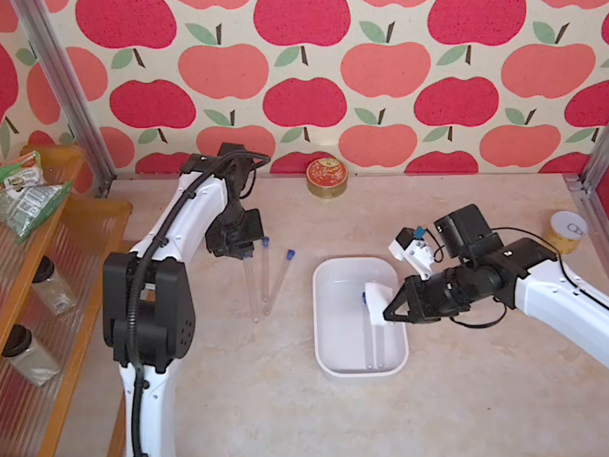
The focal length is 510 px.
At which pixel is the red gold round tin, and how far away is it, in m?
(326, 177), 1.177 m
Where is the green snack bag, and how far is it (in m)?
(17, 193), 0.744 m
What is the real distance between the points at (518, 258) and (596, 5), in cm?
62.9
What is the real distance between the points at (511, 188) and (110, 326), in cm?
96.0
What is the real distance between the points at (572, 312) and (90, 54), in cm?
97.5
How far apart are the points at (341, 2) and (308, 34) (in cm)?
8.9
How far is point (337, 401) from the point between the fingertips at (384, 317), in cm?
19.0
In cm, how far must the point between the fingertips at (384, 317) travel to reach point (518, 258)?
26.7
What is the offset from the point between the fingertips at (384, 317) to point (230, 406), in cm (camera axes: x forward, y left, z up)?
6.9, 25.9, -16.8
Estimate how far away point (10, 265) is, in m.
0.729
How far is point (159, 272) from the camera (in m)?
0.566
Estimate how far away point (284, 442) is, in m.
0.845
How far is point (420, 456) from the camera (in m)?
0.832
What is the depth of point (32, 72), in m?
0.973
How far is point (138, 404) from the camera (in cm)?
60.9
